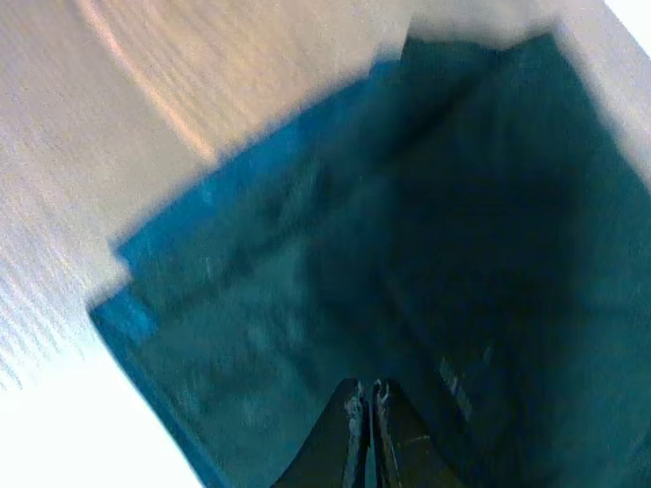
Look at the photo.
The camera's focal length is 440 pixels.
The spot at (x=605, y=294) appears at a camera distance of 21 centimeters.
The spot at (x=522, y=125) appears at a camera distance of 20 centimeters.
The spot at (x=63, y=140) appears at a camera distance of 26 centimeters.
The spot at (x=503, y=429) appears at a camera distance of 20 centimeters.
The spot at (x=220, y=363) appears at a camera distance of 19 centimeters.
The spot at (x=95, y=25) appears at a camera distance of 28 centimeters.
